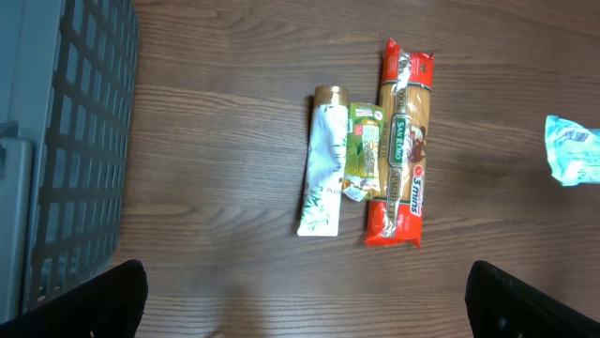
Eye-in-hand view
how far till the fingertips are even with the teal packet at [572, 140]
(in cm)
Answer:
24.3 cm
Along the gripper's pointing direction, would the green packet at [361, 188] lie beyond a 20 cm advance? Write 1 for yes and 0 for no.
Answer:
1
how far left or right do the fingers have to go to be in line with the teal packet at [572, 140]
(in cm)
Answer:
right 29.9 cm
Please say whether the green packet at [361, 188] lies to the right of the robot's hand. Write 1 for yes and 0 for no.
Answer:
1
